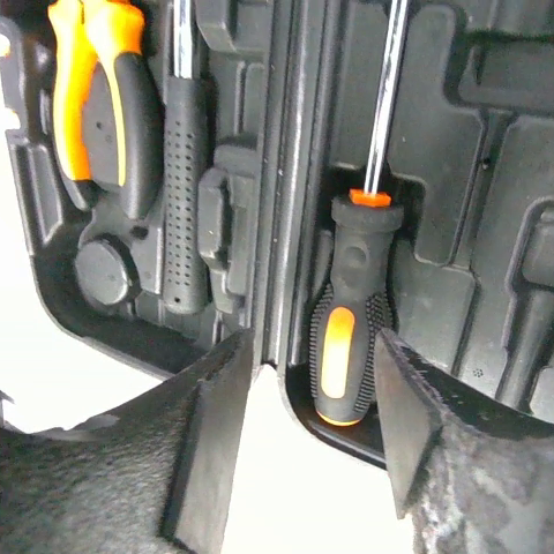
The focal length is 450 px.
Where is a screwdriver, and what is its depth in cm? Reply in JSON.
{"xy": [352, 311], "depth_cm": 17.3}
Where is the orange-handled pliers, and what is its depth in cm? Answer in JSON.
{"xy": [96, 31], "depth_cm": 18.0}
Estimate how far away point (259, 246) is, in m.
0.176
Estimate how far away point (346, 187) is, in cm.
16.5
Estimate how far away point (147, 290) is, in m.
0.224
